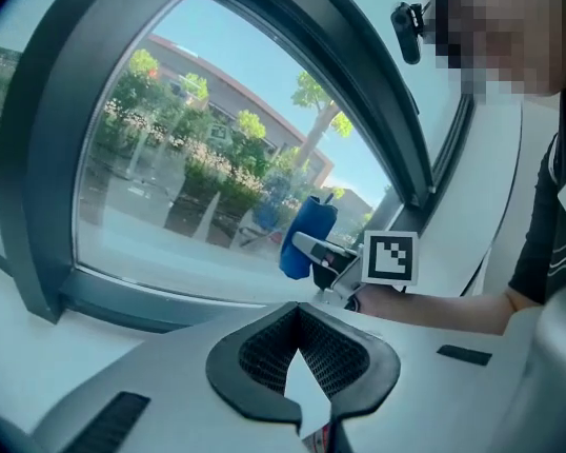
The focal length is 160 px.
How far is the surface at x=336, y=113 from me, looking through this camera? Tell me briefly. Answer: The depth is 12.1 inches.
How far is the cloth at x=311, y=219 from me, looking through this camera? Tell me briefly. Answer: The depth is 10.2 inches.
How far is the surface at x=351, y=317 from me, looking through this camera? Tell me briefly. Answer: The depth is 3.1 inches.
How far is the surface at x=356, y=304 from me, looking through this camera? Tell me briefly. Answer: The depth is 7.5 inches.
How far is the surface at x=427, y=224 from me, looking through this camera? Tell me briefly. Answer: The depth is 19.4 inches.
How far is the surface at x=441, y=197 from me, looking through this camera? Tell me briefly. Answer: The depth is 18.2 inches.
